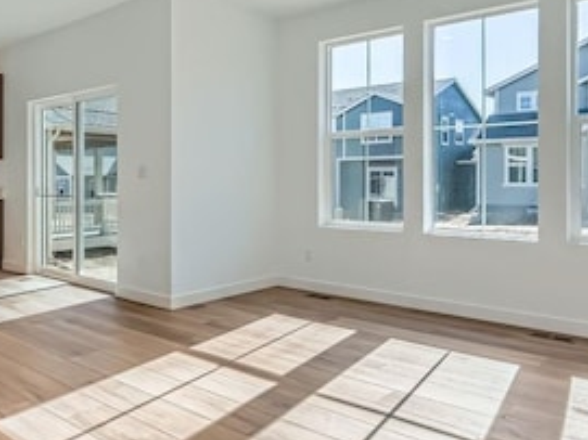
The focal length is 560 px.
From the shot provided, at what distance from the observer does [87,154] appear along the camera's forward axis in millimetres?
5759

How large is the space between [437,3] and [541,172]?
1648 millimetres

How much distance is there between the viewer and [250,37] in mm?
5489

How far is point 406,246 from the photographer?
505 centimetres

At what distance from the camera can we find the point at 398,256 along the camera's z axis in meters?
5.10

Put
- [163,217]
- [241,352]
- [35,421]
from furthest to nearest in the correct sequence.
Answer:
[163,217], [241,352], [35,421]

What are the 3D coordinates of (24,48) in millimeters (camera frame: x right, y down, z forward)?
(-3226, -2048, 6290)

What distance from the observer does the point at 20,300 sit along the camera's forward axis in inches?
200

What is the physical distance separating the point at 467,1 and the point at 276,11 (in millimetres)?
1864

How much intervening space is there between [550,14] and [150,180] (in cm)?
345

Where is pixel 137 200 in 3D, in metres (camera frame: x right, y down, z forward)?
(-1.47, -0.19, 5.08)

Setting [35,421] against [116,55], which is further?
[116,55]

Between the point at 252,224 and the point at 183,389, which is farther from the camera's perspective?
the point at 252,224

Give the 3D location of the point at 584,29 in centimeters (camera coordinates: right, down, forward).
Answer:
(207, -140, 419)

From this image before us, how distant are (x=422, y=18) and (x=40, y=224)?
184 inches

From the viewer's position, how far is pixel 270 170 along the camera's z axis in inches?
231

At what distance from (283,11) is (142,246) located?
270 cm

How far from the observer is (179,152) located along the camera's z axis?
4.81 meters

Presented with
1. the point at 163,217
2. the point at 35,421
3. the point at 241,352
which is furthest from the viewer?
the point at 163,217

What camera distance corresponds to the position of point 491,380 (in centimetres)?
338

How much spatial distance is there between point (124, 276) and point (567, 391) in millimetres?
3707

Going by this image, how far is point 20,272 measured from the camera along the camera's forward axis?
6477mm
